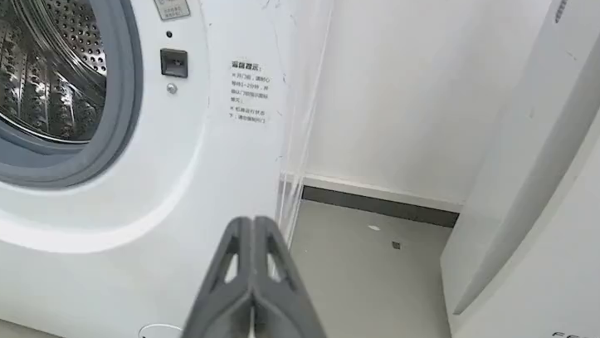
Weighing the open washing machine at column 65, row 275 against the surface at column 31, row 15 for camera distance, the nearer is the open washing machine at column 65, row 275.
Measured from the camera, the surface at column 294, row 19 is 11.2 inches away.
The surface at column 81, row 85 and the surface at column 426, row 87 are 24.7 inches apart.
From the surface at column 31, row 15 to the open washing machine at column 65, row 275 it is 15.8 inches.
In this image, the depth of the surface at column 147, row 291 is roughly 18.4 inches.
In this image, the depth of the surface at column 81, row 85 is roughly 26.2 inches.
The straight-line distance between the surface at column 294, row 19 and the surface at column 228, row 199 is 6.6 inches.
